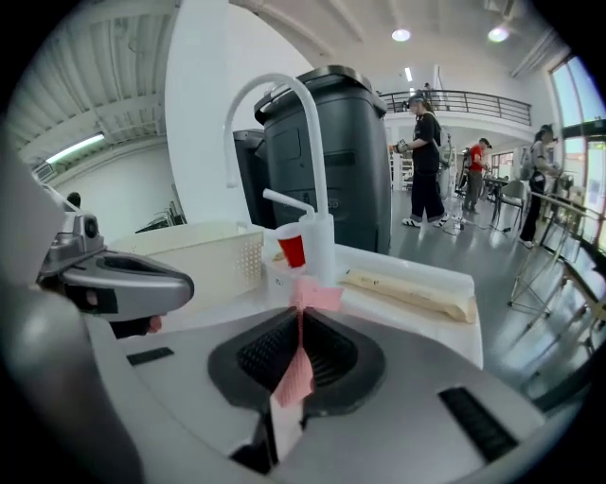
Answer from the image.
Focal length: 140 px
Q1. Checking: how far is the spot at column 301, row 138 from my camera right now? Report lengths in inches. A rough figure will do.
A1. Its depth is about 19 in.

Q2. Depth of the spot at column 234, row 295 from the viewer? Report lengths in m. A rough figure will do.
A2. Its depth is about 0.28 m.

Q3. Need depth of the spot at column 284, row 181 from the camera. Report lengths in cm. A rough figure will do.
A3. Its depth is about 62 cm.

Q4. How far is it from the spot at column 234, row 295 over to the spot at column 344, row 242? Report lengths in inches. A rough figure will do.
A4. Approximately 17 in.

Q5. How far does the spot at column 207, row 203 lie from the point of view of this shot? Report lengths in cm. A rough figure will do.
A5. I'd estimate 47 cm.

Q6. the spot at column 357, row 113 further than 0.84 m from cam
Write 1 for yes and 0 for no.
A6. 0

